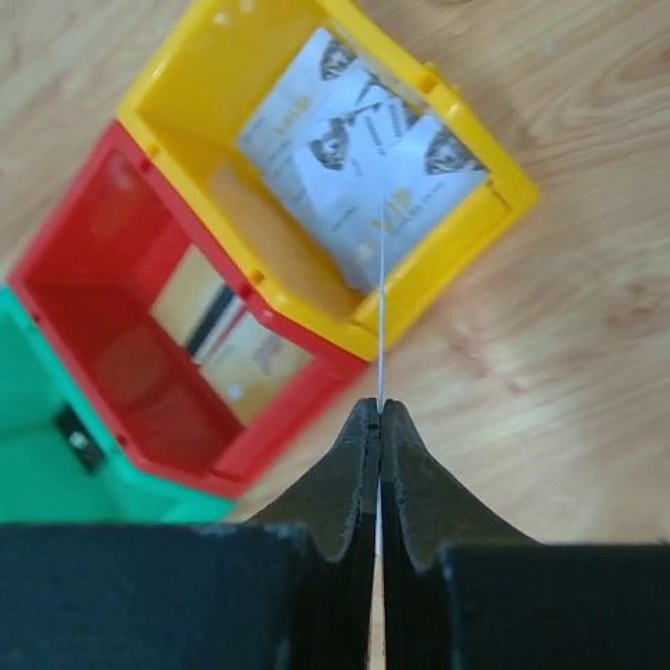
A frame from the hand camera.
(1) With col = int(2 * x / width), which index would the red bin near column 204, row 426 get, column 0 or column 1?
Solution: Column 0
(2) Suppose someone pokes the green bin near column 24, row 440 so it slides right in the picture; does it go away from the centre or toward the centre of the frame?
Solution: Toward the centre
